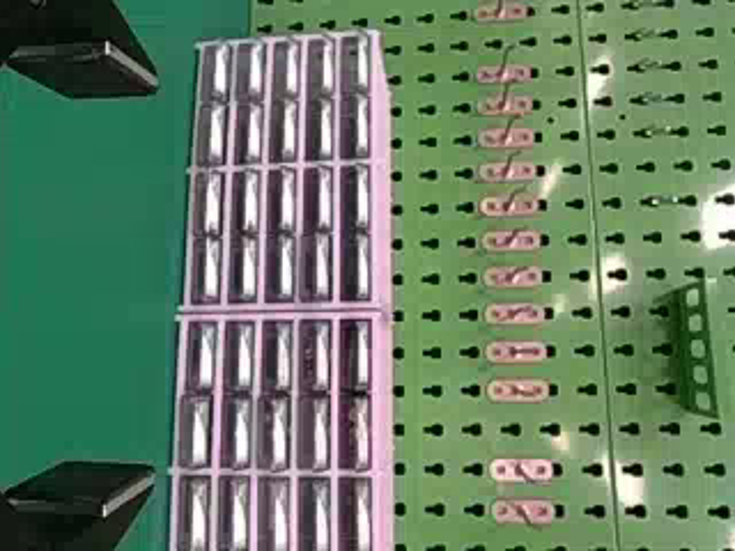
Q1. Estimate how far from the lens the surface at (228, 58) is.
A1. ~59.4 cm

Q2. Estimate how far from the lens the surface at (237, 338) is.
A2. ~54.3 cm

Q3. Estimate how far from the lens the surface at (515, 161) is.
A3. ~68.4 cm

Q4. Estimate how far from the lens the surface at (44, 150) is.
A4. ~38.1 cm

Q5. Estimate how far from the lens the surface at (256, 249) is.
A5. ~55.6 cm

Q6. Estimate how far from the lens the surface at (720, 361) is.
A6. ~53.4 cm

